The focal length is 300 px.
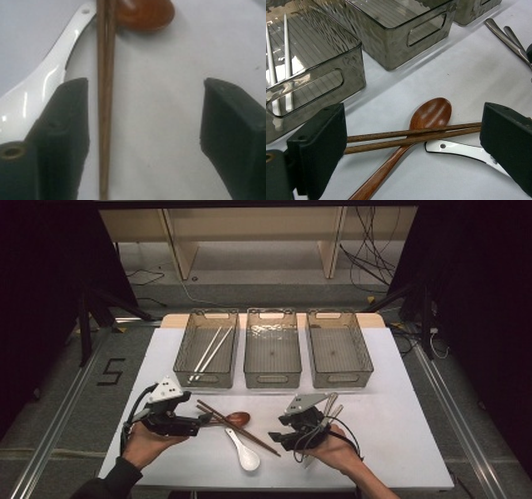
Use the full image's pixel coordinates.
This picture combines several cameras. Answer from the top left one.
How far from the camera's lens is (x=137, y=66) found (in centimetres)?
20.2

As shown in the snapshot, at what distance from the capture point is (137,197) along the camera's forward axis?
0.547 feet

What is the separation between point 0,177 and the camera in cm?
6.0

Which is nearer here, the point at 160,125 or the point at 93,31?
the point at 160,125

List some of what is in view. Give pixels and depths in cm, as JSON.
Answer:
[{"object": "brown chopsticks", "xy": [105, 87], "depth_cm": 19.2}]

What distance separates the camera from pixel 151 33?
0.698 feet

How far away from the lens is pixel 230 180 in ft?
0.276

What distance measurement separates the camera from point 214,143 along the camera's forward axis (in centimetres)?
9.2

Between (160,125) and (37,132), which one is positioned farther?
(160,125)

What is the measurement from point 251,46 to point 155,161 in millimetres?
103

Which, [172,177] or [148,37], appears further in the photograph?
[148,37]

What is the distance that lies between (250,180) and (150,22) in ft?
0.467

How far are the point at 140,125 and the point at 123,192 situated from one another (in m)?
0.040

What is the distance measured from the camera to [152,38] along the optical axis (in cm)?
21.1

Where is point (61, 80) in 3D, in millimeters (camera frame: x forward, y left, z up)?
(189, 46, 12)

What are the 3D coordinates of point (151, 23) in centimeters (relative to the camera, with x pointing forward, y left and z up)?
(19.5, -1.2, 5.1)

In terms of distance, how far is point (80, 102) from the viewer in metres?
0.089

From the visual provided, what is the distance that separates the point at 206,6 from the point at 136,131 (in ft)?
0.363
